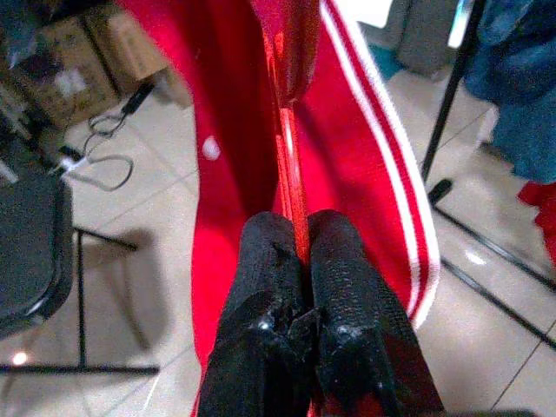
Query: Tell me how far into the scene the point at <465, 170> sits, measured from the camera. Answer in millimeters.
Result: approx. 1116mm
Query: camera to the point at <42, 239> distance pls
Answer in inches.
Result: approx. 27.3in
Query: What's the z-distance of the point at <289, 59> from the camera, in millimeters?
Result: approx. 73mm
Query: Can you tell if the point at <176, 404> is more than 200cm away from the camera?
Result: no
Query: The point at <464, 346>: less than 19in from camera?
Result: no
